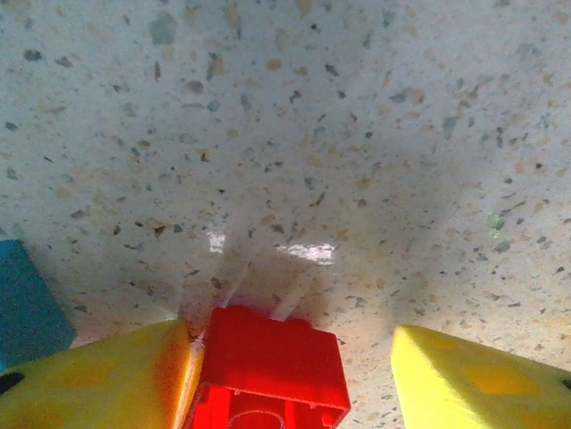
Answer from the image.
The red brick at pixel (272, 362) and the surface at (176, 96) sit about 6.0 centimetres from each other.
The picture puts the blue brick at pixel (27, 305) at a depth of 7.6 centimetres.
The depth of the red brick at pixel (272, 362) is 7.9 centimetres.
